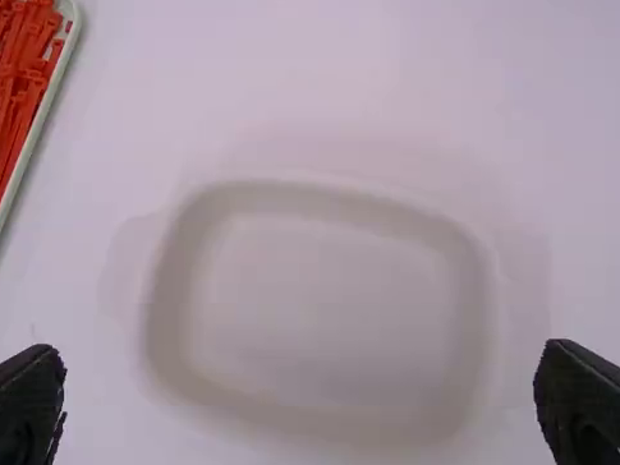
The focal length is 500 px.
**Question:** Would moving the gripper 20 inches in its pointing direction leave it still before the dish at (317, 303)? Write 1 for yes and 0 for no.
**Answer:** 0

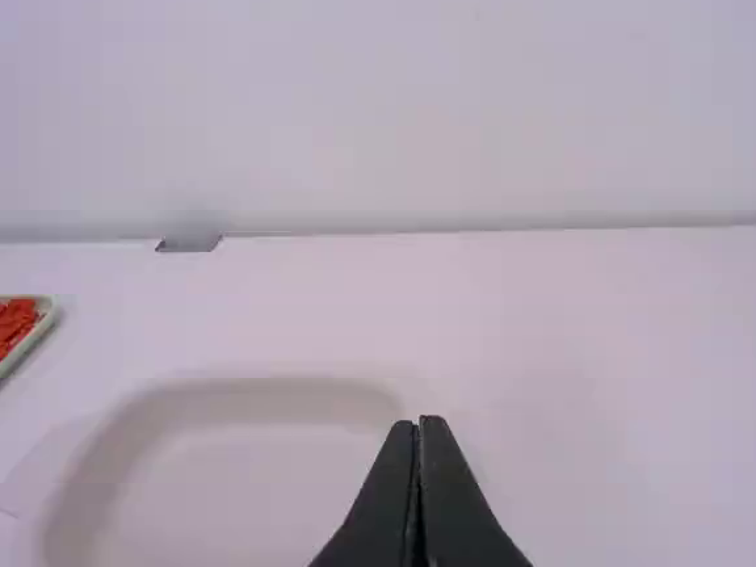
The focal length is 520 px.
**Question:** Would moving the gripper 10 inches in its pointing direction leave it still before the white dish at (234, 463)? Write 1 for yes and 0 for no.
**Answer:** 0

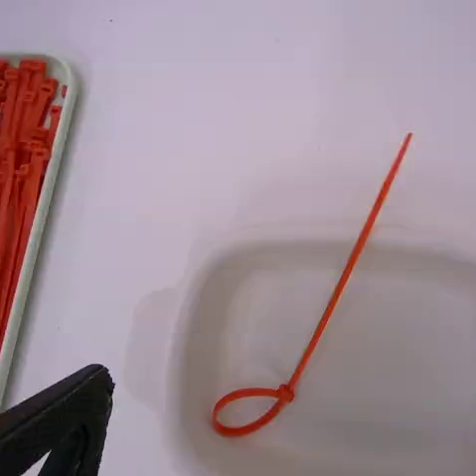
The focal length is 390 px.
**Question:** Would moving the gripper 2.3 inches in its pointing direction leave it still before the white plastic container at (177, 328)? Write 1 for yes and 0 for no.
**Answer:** 1

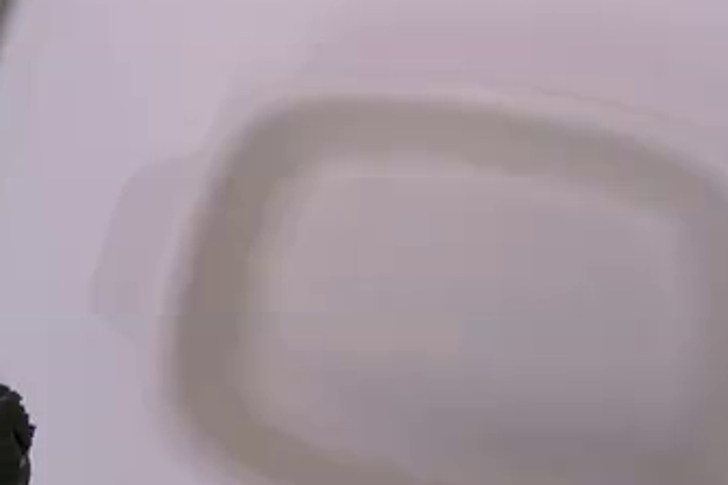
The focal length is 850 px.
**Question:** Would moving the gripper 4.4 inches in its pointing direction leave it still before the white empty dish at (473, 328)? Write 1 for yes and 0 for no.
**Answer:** 1

